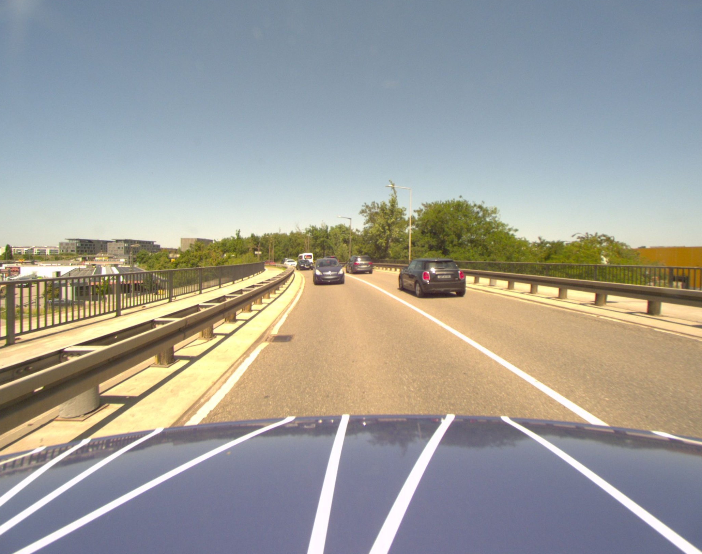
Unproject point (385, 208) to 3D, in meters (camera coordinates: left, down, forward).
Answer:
(-4.56, -8.84, 39.80)

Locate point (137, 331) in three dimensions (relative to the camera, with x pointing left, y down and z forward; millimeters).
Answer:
(4467, 1120, 6497)

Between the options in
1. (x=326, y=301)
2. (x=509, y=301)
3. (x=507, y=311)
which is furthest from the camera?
(x=326, y=301)

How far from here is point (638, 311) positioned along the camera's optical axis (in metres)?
8.15

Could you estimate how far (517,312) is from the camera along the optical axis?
28.9 feet

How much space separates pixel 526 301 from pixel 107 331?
1138cm

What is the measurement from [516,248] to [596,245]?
1189 centimetres

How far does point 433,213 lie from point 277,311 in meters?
31.7

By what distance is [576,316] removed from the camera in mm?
7940

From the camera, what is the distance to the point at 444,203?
41158 millimetres

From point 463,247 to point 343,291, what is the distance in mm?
21990

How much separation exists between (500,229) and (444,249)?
6497 millimetres

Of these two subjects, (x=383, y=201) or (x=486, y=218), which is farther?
(x=383, y=201)

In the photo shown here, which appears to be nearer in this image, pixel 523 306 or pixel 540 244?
pixel 523 306

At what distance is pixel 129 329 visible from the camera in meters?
6.58

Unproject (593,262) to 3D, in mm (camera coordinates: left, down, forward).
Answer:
(-25773, -1600, 33283)

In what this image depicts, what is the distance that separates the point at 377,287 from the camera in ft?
51.1

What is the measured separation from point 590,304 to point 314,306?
8372 mm

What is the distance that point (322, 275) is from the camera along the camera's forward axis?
16.8 meters

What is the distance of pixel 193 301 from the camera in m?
10.6

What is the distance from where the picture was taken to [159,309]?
9.06 metres

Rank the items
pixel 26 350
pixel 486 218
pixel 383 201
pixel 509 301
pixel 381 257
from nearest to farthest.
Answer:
pixel 26 350
pixel 509 301
pixel 486 218
pixel 383 201
pixel 381 257

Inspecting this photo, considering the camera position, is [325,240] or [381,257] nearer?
[381,257]
